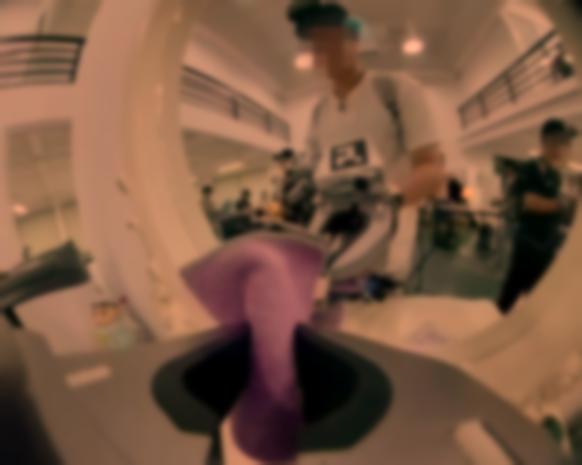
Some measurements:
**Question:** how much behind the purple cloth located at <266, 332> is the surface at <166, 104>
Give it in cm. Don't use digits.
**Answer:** eight centimetres

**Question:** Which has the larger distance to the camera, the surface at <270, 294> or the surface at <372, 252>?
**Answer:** the surface at <372, 252>

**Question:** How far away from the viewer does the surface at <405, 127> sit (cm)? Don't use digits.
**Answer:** thirty-seven centimetres

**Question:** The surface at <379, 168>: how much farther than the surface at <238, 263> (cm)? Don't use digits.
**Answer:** ten centimetres

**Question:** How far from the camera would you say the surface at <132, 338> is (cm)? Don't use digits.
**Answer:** twenty-three centimetres

